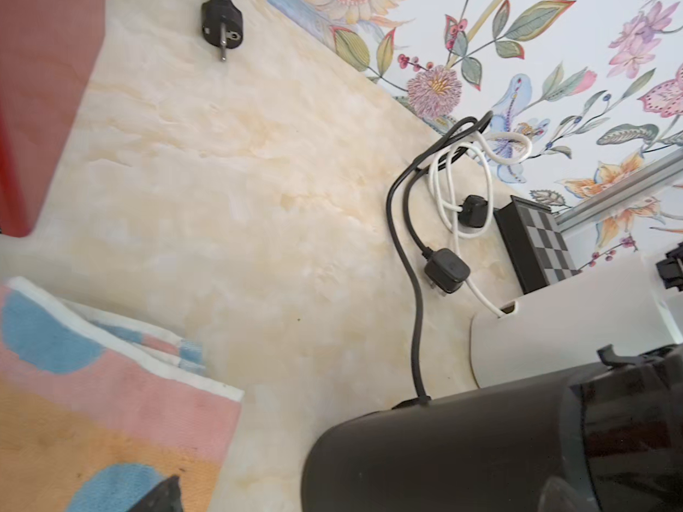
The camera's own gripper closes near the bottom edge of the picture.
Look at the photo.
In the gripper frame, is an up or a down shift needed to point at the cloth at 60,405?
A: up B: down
B
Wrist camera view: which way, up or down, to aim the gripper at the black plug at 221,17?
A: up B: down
A
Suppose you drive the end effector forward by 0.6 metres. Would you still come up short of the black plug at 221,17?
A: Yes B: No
B
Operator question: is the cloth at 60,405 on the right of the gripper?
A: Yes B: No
B
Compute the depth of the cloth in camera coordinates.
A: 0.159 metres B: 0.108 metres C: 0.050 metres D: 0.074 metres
A
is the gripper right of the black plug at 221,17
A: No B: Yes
B
